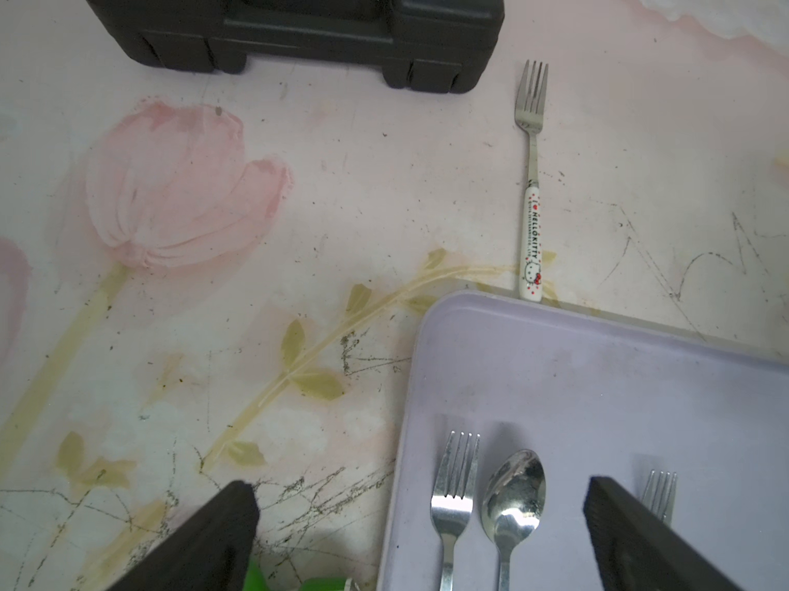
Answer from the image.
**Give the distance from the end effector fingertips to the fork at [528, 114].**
My estimate: 10.8 in.

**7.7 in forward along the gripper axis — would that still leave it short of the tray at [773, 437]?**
No

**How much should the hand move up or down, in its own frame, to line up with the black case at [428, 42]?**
It's 5.0 in up in the gripper's frame.

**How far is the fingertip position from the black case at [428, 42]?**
Distance is 9.3 in.

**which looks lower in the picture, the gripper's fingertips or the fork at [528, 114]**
The gripper's fingertips are lower in the picture.

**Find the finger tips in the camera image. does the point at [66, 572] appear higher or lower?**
The point at [66, 572] is lower in the camera image.

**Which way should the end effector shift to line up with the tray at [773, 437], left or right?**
From what I can see, right.

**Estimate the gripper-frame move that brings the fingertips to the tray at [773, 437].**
Move 9.9 in right, 4.1 in down and 4.6 in forward.

